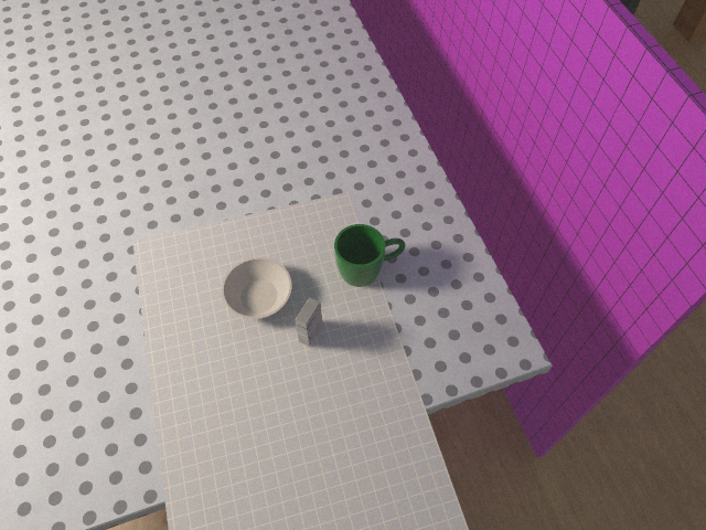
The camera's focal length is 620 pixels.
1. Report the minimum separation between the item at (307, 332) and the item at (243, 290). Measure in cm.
4.1 centimetres
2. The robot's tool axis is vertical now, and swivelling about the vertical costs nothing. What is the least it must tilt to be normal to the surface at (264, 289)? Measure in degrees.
0°
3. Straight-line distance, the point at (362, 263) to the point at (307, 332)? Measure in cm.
17.3 centimetres
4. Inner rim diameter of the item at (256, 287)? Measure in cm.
10.1 centimetres
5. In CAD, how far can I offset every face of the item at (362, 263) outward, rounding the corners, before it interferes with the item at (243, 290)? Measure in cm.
7.5 centimetres
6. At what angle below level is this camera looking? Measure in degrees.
59°
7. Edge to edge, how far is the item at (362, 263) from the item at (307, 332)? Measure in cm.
7.5 centimetres
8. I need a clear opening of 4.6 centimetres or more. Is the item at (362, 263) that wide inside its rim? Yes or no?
Yes
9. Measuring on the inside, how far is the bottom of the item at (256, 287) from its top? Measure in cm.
2.8 centimetres
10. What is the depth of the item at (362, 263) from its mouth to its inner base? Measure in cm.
7.0 centimetres
